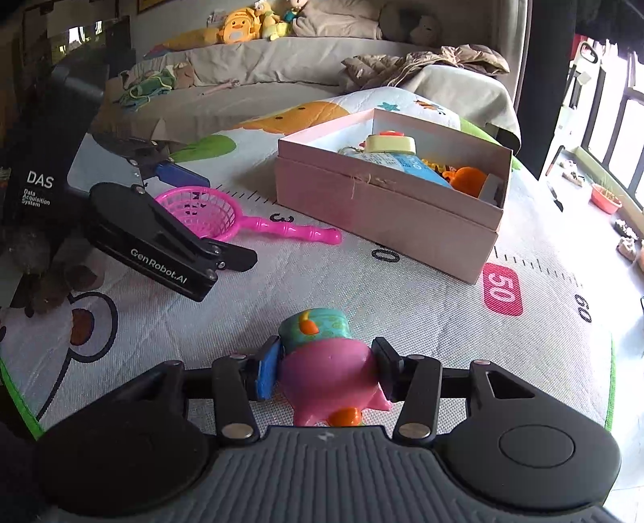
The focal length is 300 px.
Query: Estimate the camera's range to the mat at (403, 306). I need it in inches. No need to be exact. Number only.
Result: 8
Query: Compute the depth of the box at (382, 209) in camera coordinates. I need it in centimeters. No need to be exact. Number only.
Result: 23
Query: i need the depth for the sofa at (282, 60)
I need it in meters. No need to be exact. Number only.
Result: 1.31
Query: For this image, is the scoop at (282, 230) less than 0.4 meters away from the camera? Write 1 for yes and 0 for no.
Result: 1
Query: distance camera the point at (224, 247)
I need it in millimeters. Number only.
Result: 190
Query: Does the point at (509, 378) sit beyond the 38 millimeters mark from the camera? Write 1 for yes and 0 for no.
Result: 1
